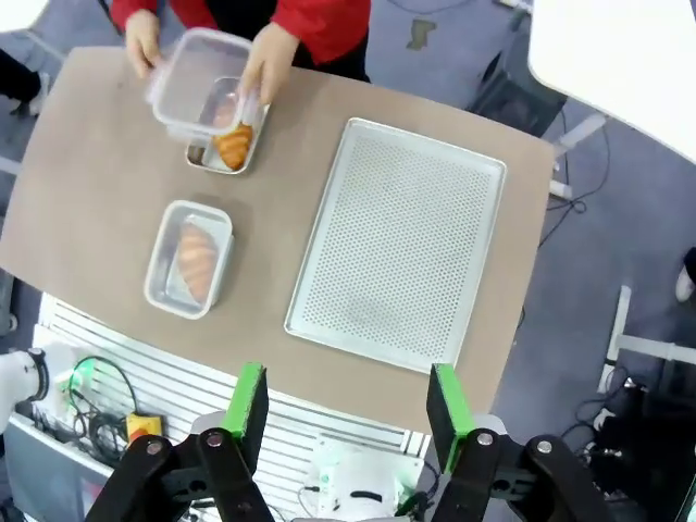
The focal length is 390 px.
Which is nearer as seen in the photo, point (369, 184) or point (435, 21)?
point (369, 184)

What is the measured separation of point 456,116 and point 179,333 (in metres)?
0.667

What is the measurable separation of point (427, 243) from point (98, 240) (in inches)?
26.09

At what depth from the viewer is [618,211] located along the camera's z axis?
60.86 inches

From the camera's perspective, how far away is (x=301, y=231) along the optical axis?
2.278 ft

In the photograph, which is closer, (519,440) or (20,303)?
(519,440)

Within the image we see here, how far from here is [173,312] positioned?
24.87 inches

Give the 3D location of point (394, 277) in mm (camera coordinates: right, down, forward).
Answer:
(78, 17, 684)

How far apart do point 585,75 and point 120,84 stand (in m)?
1.050

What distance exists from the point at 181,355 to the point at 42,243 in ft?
1.467

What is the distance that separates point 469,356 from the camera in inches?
26.55

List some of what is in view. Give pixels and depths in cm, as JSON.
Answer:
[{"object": "container", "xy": [164, 284], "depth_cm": 68.1}]

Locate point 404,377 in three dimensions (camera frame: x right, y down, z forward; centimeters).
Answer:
(9.7, 19.4, 67.6)

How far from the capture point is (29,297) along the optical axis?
162.5 centimetres

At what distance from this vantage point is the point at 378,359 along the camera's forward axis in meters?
0.669

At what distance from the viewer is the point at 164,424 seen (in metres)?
0.824

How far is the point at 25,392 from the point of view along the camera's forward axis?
0.629m

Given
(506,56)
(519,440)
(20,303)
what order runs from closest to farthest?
(506,56) → (519,440) → (20,303)
